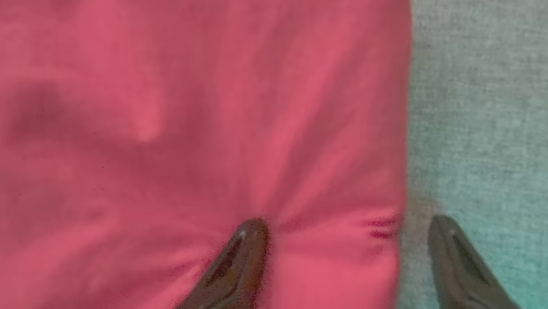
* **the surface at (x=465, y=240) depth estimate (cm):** 8
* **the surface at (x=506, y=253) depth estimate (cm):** 9
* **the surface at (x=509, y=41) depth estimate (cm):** 10
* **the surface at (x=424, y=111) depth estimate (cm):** 10
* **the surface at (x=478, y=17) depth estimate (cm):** 11
